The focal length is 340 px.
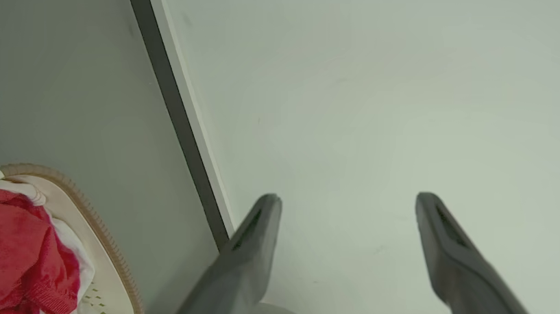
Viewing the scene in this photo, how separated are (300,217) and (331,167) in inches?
6.75

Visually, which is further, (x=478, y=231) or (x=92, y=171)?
(x=478, y=231)

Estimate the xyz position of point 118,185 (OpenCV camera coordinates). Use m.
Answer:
(-0.285, 0.052, 0.655)

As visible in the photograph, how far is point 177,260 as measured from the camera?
2.610ft

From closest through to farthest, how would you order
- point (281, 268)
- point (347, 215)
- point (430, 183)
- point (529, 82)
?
1. point (529, 82)
2. point (430, 183)
3. point (347, 215)
4. point (281, 268)

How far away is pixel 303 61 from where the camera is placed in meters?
0.64

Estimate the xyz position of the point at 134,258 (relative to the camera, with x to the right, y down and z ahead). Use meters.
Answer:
(-0.272, 0.195, 0.676)

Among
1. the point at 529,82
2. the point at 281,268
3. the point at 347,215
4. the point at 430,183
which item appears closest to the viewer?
the point at 529,82

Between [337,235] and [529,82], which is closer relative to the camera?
[529,82]

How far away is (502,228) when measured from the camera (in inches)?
26.55

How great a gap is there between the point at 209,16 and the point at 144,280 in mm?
525

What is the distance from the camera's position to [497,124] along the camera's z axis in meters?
0.58

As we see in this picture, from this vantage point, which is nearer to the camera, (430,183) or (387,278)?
(430,183)

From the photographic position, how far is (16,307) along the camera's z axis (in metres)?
0.39

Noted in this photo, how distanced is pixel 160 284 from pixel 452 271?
77.3cm

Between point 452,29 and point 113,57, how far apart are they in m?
0.59

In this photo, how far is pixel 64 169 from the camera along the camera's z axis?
1.823ft

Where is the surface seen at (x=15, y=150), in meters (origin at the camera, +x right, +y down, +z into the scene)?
(-0.342, -0.007, 0.492)

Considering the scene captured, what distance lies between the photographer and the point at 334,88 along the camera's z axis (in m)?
0.65

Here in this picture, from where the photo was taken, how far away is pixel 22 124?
50.4 cm

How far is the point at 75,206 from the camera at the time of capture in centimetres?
40.8

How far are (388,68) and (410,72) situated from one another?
4.1 centimetres

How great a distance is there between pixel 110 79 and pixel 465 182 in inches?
27.88
